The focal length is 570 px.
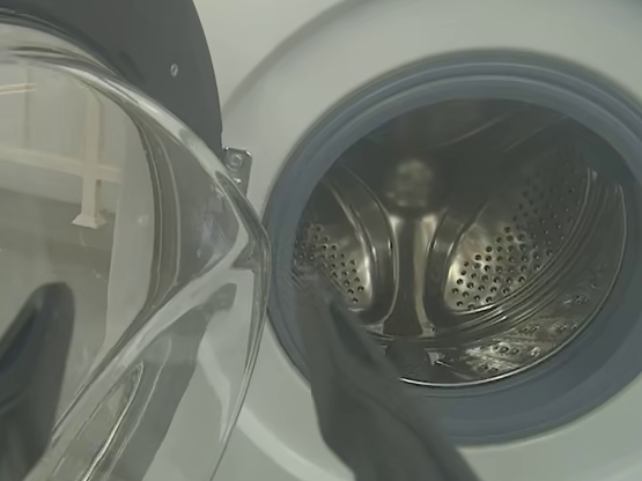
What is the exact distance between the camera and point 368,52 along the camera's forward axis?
40.6 centimetres

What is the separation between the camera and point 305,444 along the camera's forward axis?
1.740 ft

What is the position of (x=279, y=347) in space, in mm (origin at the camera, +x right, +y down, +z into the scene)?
(-36, 91, 491)

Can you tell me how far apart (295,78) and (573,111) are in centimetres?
18.9

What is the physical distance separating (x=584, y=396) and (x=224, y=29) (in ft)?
1.32

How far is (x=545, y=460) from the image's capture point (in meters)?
0.53

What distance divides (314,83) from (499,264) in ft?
0.72

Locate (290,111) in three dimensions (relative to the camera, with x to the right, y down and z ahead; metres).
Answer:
(-0.022, -0.095, 0.422)

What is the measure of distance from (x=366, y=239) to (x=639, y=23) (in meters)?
0.25

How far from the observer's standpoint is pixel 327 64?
0.41 metres

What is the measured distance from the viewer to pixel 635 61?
41.2 centimetres

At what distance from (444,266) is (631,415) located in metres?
0.18

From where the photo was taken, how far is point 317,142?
42.8cm

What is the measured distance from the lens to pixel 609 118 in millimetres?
425

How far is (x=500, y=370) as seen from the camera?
1.750 ft

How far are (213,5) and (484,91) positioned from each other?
0.20 meters

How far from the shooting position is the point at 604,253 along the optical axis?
19.04 inches

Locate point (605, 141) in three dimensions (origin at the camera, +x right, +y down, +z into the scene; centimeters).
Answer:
(19.6, -7.0, 44.1)
